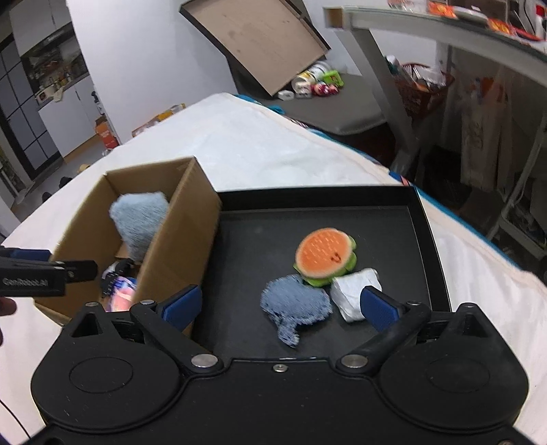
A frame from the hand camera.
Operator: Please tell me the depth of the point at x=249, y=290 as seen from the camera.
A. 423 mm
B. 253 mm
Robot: B. 253 mm
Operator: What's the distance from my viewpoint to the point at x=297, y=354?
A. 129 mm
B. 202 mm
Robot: B. 202 mm
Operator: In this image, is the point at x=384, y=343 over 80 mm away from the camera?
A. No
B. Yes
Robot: A. No
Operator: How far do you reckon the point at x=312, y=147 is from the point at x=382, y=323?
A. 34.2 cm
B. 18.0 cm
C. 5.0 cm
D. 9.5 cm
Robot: A. 34.2 cm
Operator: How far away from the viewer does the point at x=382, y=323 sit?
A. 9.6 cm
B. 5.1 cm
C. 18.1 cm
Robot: A. 9.6 cm
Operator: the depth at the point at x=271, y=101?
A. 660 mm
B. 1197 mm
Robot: A. 660 mm
